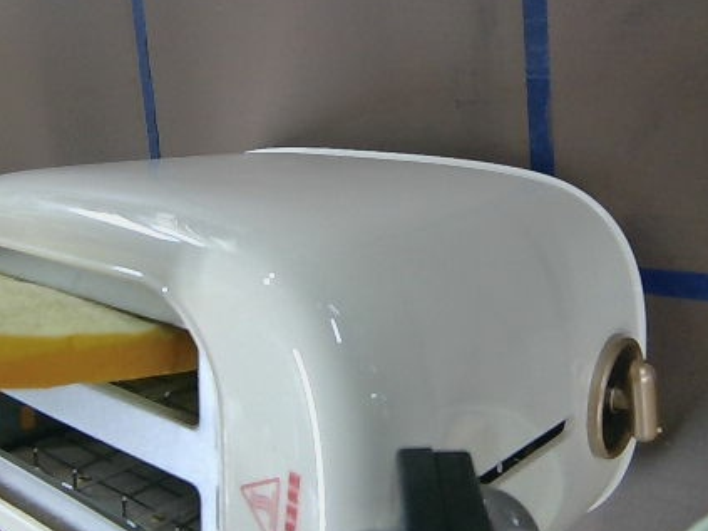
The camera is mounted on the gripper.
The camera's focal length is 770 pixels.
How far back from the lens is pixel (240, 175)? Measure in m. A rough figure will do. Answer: It's about 0.24m away.
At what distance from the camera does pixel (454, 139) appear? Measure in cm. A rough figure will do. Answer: 32cm.
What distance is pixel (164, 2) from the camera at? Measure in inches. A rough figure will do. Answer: Looks like 16in.
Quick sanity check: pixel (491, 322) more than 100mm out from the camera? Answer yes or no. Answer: Yes
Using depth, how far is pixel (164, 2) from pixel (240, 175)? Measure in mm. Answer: My estimate is 219mm.
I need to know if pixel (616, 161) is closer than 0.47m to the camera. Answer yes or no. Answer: Yes
